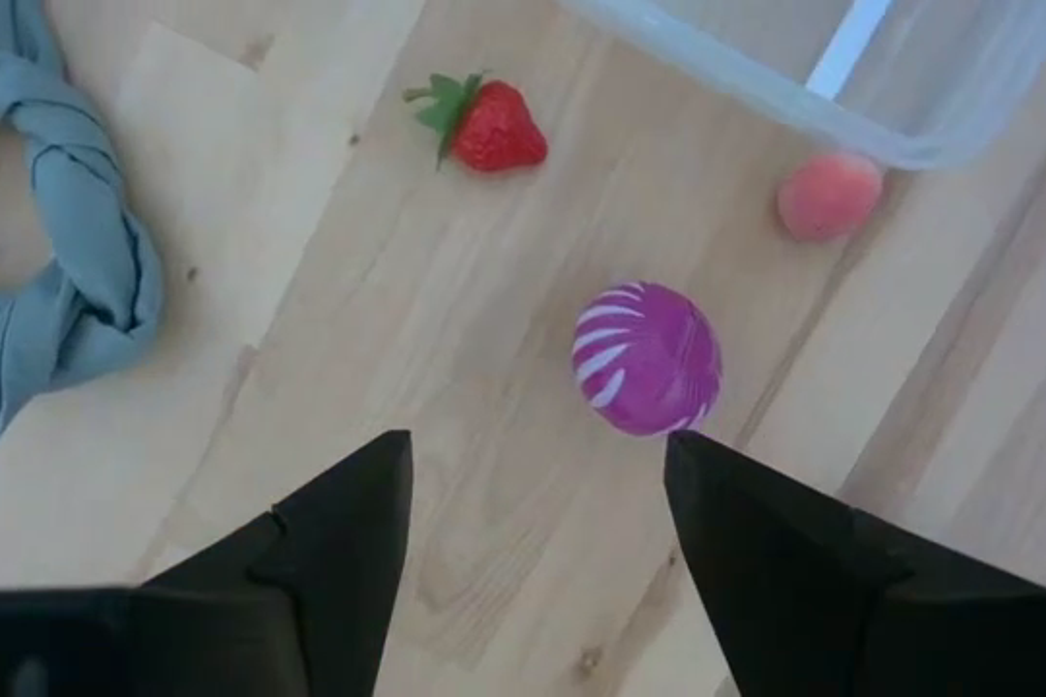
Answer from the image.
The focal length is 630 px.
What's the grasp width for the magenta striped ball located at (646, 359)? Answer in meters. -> 0.049
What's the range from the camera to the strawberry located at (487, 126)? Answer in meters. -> 0.216
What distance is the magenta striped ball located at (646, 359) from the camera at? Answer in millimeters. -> 203
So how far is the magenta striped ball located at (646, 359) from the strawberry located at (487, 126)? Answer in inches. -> 3.8
